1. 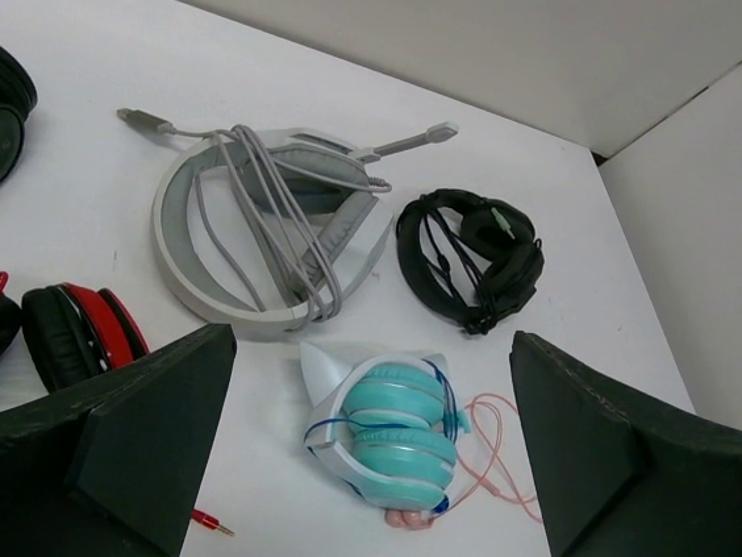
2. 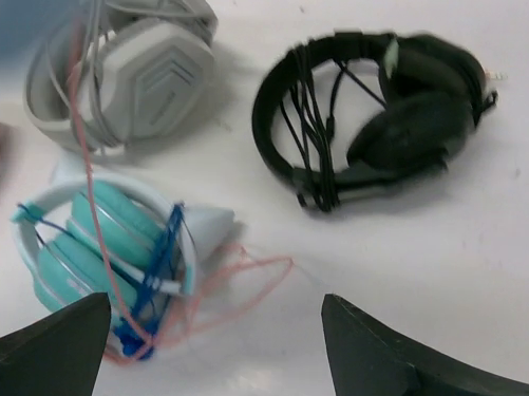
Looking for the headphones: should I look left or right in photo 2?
right
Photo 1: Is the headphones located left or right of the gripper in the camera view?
left
